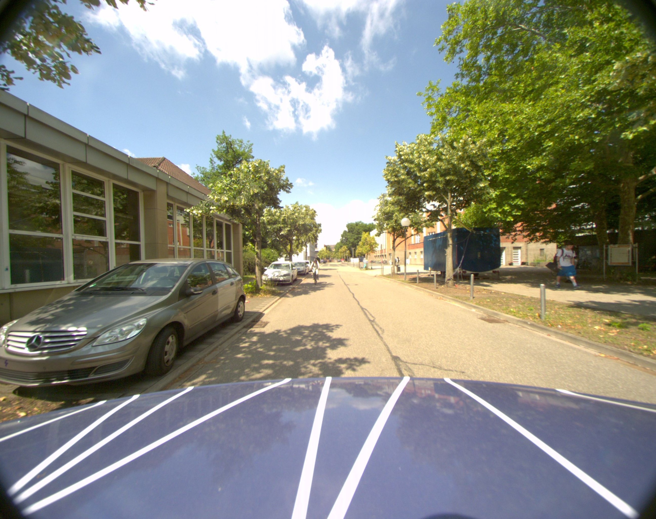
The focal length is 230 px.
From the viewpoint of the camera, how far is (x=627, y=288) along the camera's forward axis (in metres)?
8.76

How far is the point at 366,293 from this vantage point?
11154 mm

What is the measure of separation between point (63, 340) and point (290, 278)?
37.7 feet

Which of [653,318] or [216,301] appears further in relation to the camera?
[653,318]

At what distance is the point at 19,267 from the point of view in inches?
218

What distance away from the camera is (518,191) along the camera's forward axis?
30.4 feet

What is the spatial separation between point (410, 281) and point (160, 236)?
13400mm

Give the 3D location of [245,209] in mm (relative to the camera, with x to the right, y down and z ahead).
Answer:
(-3092, -1918, 8500)

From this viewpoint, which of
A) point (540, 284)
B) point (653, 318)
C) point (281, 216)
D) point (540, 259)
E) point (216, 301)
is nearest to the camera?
point (216, 301)

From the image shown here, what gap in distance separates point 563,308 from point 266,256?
79.6 ft

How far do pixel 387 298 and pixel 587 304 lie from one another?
5.82 m

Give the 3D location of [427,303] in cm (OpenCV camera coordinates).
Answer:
(361, 151, 846)

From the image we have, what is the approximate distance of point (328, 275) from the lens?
2356 centimetres

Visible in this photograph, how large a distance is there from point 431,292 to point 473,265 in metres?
4.63

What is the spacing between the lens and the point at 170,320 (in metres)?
3.36

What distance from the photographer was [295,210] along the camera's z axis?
19.6 metres

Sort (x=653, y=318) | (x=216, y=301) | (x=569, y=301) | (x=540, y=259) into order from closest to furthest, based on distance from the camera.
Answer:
1. (x=216, y=301)
2. (x=653, y=318)
3. (x=569, y=301)
4. (x=540, y=259)

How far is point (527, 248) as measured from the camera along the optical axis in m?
29.8

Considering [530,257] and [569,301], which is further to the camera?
[530,257]

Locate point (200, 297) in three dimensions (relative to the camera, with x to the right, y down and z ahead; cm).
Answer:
(-234, 65, 419)

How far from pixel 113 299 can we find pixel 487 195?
10.5 m

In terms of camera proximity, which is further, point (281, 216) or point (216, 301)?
point (281, 216)

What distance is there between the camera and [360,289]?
12.8 meters
